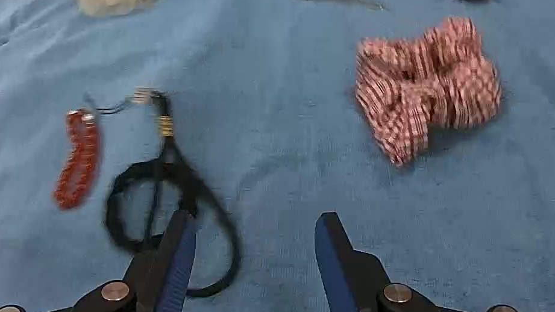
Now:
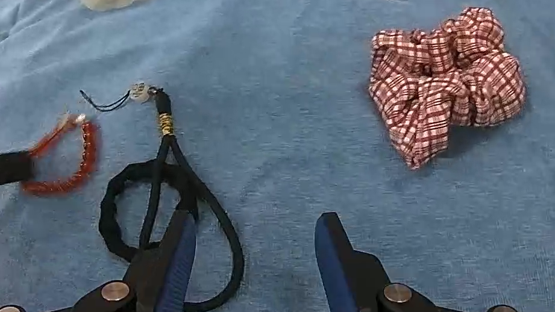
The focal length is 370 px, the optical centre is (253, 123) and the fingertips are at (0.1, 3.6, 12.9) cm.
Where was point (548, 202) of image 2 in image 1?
[524, 197]
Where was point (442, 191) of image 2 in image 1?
[423, 187]
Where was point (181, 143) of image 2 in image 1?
[181, 143]
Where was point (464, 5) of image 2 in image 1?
[446, 15]
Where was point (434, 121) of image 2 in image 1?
[415, 122]
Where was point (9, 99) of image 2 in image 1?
[11, 101]
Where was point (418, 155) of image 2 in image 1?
[401, 154]
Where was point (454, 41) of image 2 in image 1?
[435, 49]
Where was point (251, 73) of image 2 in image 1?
[247, 78]
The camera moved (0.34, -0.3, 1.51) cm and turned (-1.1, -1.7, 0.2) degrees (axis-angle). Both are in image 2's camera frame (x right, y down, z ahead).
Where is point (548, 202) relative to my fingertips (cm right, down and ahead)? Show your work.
Match in image 1: (524, 197)
Lens distortion: too large to triangulate
Depth by eye ≈ 13.4 cm
Right of the camera ≈ 14.3 cm
Down from the camera ≈ 3.8 cm
From the fingertips = (right, down, depth) - fingertips = (14.3, 3.8, 13.4) - (0.1, 3.6, 12.9) = (14.2, 0.2, 0.5) cm
Between the fingers? no
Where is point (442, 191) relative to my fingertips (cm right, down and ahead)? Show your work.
Match in image 1: (423, 187)
Lens distortion: too large to triangulate
Depth by eye ≈ 15.6 cm
Right of the camera ≈ 8.8 cm
Down from the camera ≈ 3.2 cm
From the fingertips = (right, down, depth) - fingertips = (8.8, 3.2, 15.6) - (0.1, 3.6, 12.9) = (8.7, -0.4, 2.7) cm
Between the fingers? no
